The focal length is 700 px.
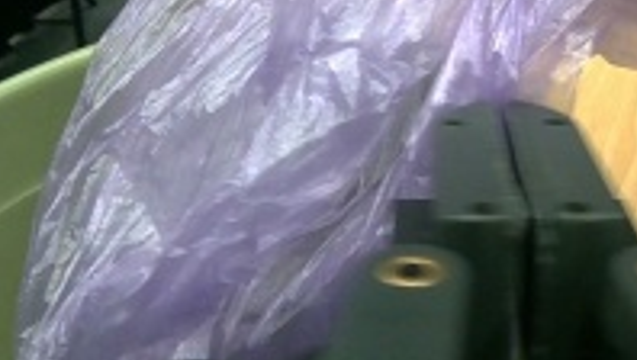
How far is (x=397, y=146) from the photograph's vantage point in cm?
10.0

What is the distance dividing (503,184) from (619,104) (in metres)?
0.348

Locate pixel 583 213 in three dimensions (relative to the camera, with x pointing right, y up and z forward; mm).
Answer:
(31, -4, 78)

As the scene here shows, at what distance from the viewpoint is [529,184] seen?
85 millimetres

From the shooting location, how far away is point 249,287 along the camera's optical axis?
0.098m

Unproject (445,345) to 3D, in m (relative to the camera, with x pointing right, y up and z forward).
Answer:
(0.011, -0.015, 0.062)

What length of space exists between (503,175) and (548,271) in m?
0.016

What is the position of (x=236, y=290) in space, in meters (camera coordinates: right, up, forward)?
(-0.011, -0.015, 0.099)

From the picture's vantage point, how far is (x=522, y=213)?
81mm

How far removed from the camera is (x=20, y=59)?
219.1cm

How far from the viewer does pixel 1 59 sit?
2.213 meters

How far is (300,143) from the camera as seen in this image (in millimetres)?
102

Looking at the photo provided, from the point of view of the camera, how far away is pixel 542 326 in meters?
0.079

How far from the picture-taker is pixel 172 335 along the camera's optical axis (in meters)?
0.101
